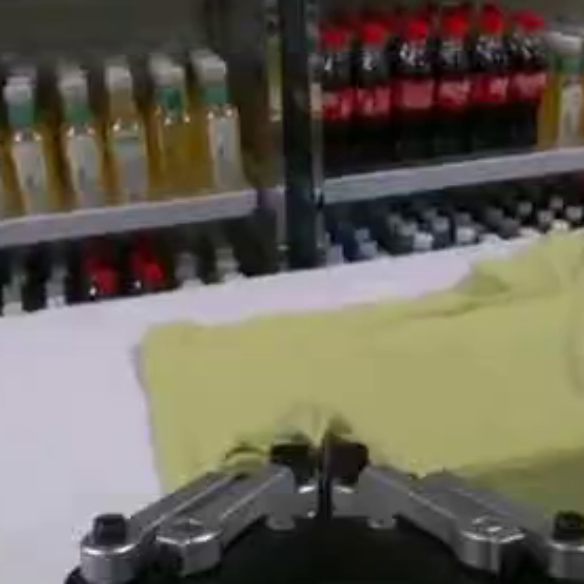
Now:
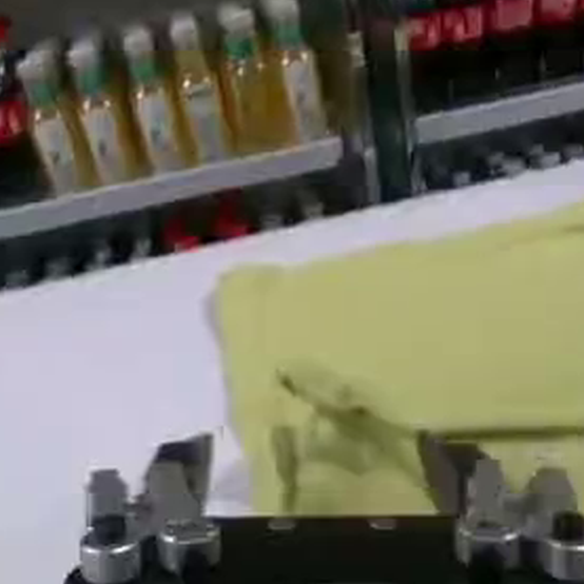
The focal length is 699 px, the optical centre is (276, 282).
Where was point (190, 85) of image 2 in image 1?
[119, 130]
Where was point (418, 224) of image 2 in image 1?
[317, 294]
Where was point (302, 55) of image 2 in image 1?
[226, 112]
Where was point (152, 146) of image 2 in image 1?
[78, 182]
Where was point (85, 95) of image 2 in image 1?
[17, 129]
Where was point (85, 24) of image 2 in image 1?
[20, 53]
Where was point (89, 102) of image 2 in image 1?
[20, 135]
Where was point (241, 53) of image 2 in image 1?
[170, 105]
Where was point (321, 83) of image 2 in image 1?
[241, 138]
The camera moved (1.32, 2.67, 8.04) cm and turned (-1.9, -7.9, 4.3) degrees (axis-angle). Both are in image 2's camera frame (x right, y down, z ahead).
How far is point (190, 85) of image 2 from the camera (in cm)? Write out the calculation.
In image 1: (119, 130)
Lens distortion: small
Without the rotation = (119, 130) rotated by (1.9, 7.9, -4.3) degrees = (205, 118)
Shift in y = 118 - 85 = 33 px
Pixels from centre = 118 - 282 = -164 px
Depth = (focal length * move down - pixels from centre * move ahead) / shift = (699 * 2.67 - (-164) * 8.04) / 33 = (1866.33 - (-1318.56)) / 33 = 3184.89 / 33 = 96.5 cm
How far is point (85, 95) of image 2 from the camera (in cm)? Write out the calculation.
In image 1: (17, 129)
Lens distortion: small
Without the rotation = (17, 129) rotated by (1.9, 7.9, -4.3) degrees = (109, 127)
Shift in y = 127 - 95 = 32 px
Pixels from centre = 127 - 282 = -155 px
Depth = (focal length * move down - pixels from centre * move ahead) / shift = (699 * 2.67 - (-155) * 8.04) / 32 = (1866.33 - (-1246.2)) / 32 = 3112.53 / 32 = 97.3 cm
